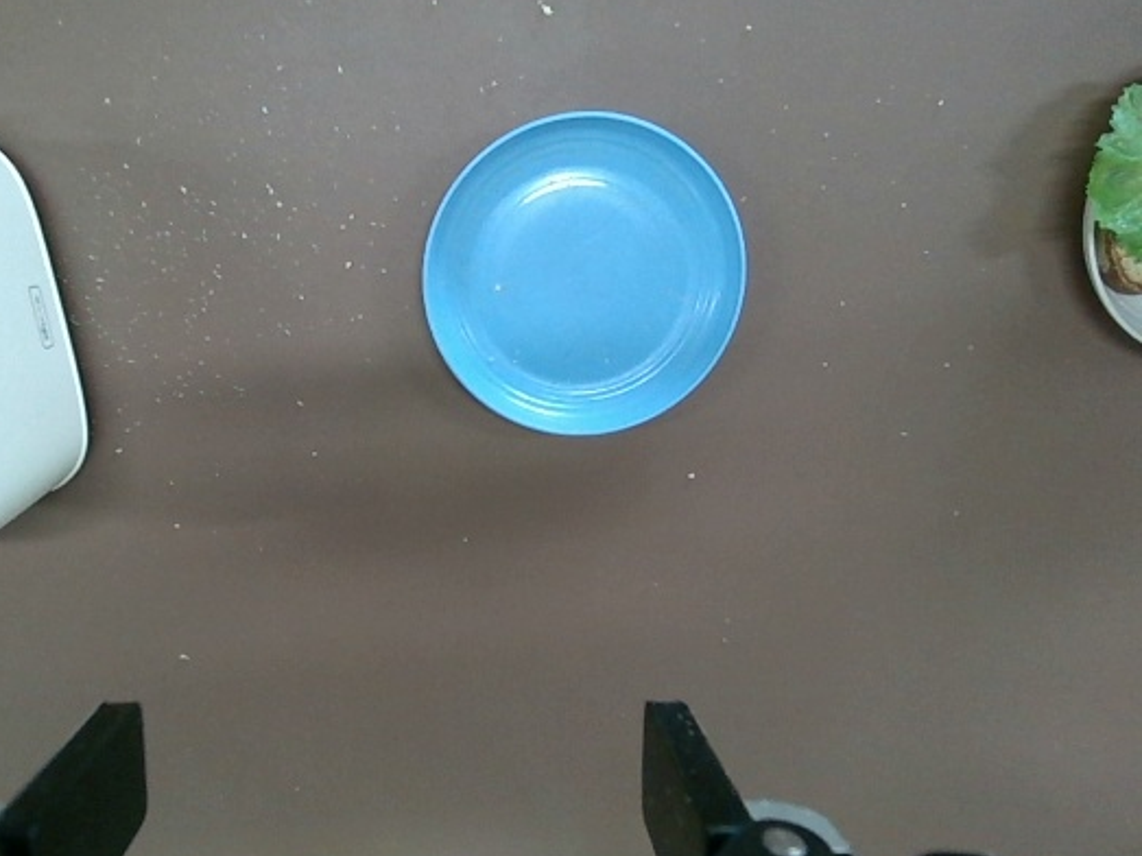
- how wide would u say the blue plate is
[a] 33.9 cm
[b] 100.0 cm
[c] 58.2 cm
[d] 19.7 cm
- [d] 19.7 cm
